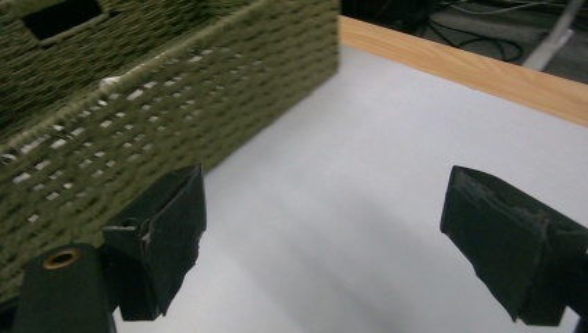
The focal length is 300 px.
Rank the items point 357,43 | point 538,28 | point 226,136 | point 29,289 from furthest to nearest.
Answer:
1. point 538,28
2. point 357,43
3. point 226,136
4. point 29,289

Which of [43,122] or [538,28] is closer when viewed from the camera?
[43,122]

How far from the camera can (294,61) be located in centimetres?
29.7

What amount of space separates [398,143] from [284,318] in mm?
180

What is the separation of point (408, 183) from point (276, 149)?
0.124 metres

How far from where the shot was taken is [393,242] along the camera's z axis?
0.220 m

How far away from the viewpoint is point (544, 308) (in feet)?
0.213

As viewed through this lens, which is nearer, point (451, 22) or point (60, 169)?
point (60, 169)

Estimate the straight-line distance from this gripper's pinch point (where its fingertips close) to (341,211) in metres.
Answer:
0.138

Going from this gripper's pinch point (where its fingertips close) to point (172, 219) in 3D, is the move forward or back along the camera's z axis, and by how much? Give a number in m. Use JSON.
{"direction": "back", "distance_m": 0.039}

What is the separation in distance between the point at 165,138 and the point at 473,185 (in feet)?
0.701

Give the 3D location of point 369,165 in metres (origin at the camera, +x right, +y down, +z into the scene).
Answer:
(0.068, 0.000, 0.269)

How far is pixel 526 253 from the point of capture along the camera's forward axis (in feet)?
0.210

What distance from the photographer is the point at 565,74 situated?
1.228 m

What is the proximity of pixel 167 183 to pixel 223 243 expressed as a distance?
0.169 meters

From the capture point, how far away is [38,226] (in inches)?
7.57

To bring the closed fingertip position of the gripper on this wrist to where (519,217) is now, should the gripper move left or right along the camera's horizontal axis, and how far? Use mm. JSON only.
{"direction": "right", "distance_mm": 41}

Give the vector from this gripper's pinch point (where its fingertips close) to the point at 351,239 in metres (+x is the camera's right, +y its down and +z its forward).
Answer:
(0.035, 0.049, 0.115)

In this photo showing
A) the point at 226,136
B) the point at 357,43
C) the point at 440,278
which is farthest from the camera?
the point at 357,43

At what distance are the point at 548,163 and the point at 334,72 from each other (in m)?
0.223

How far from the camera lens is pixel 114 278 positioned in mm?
65

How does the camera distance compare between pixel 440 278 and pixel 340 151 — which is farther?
pixel 340 151

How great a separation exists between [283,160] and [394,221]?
113 mm

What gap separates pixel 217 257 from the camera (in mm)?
233

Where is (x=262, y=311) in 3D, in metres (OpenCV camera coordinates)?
(-0.021, 0.099, 0.204)

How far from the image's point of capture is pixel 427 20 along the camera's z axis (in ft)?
4.996

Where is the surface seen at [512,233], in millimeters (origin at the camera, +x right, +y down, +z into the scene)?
(49, 15, 67)
